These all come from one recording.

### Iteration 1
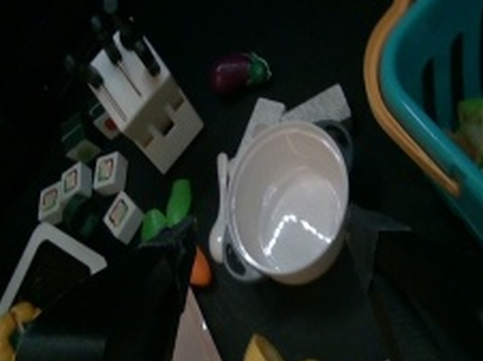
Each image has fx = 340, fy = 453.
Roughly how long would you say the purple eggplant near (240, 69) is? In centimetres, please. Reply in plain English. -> It's 7.3 centimetres long.

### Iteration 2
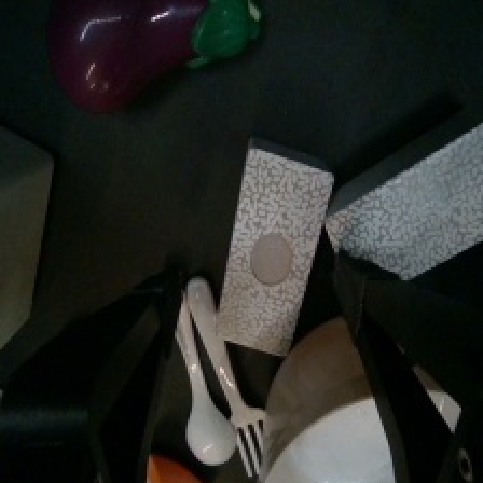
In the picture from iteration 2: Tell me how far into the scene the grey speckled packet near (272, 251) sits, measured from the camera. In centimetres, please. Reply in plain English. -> 14.8 centimetres, roughly.
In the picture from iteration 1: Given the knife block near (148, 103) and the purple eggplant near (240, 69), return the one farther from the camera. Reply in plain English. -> The purple eggplant, it's more distant.
